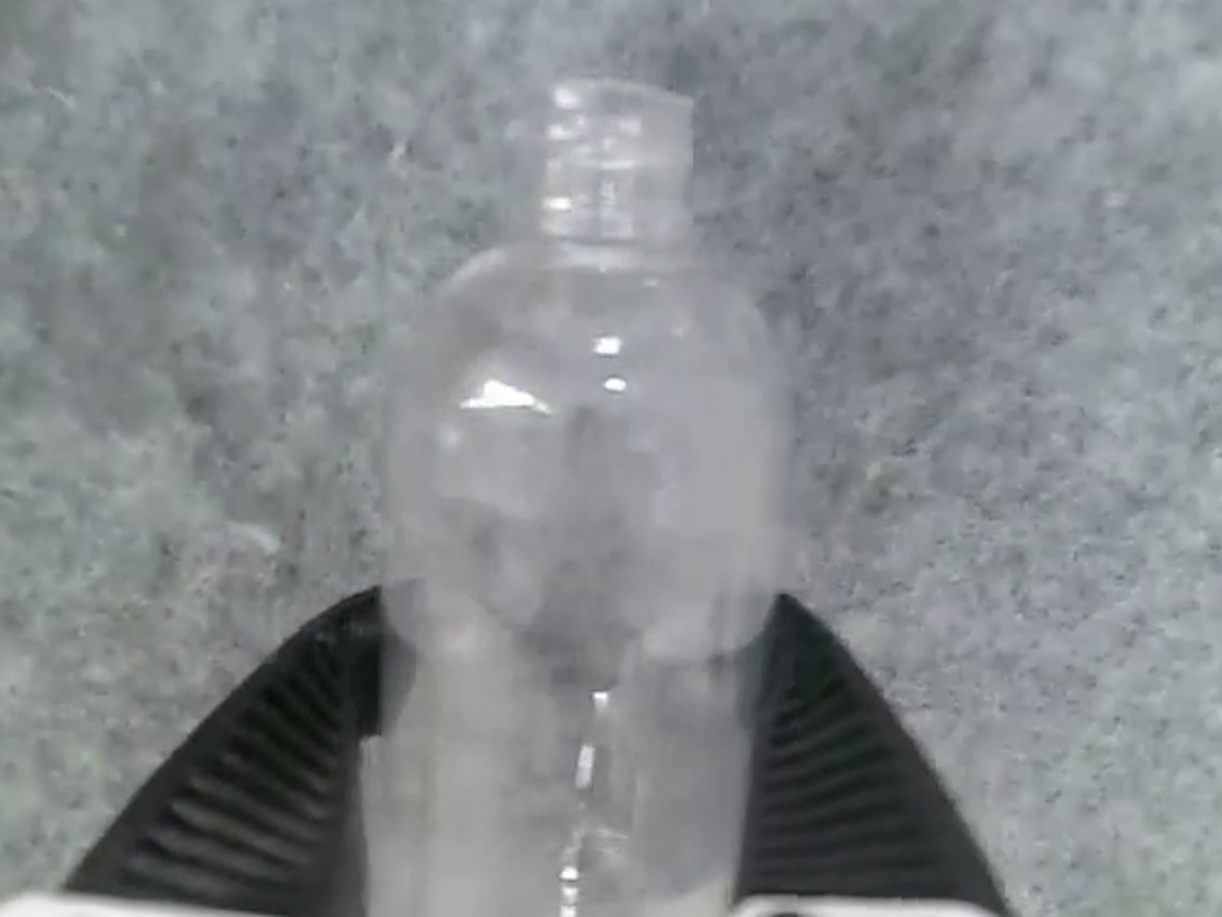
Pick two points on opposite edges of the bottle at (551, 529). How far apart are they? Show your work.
Physical span ~ 5.6 cm
Opposite edges: (393, 522), (780, 540)
Span in pixels = sqrt((780 - 393)**2 + (540 - 522)**2) = 387 px
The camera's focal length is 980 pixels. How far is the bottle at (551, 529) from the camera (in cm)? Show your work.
Distance = focal length * physical span / span in pixels = 980 * 5.6 / 387 = 14.2 cm
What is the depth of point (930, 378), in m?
0.146
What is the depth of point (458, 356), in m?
0.129
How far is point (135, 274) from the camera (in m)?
0.126
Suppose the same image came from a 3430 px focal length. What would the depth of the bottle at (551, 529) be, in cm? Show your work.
Distance = focal length * physical span / span in pixels = 3430 * 5.6 / 387 = 49.6 cm
